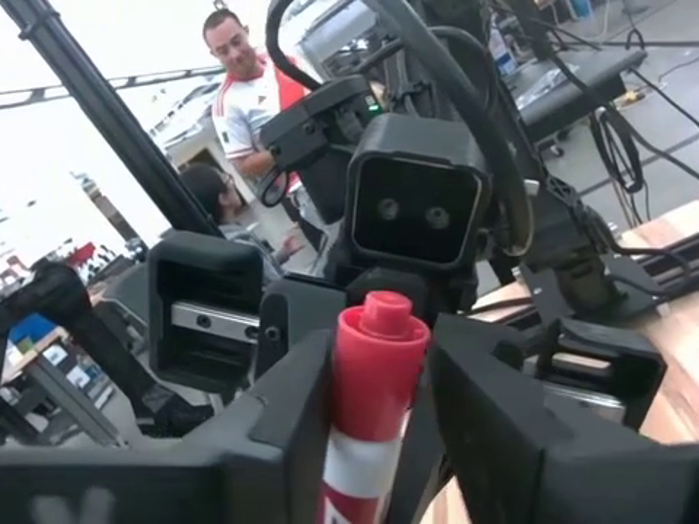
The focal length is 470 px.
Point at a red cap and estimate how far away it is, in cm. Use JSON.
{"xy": [383, 336], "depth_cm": 9.1}
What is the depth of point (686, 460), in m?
0.038
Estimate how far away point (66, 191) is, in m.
4.279
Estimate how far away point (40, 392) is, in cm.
348.5
